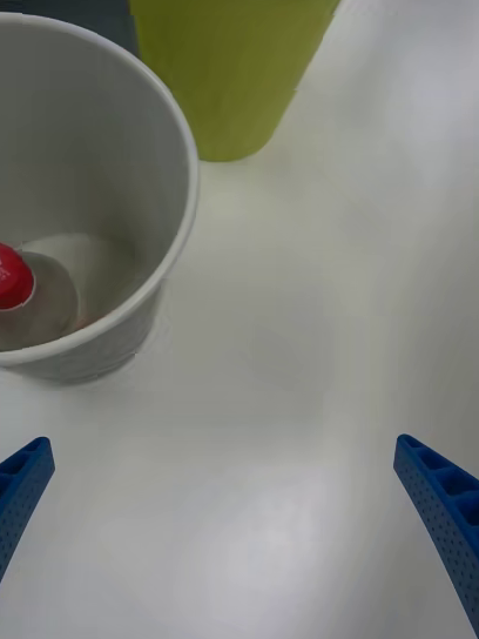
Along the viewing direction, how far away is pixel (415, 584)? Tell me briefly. Approximately 16.5 in.
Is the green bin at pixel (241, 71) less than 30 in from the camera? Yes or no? Yes
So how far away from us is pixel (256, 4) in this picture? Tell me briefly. Close to 12.6 in.
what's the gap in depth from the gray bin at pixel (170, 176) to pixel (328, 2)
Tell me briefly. 2.4 in behind.
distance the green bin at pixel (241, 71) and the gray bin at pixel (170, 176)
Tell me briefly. Around 6.4 in.
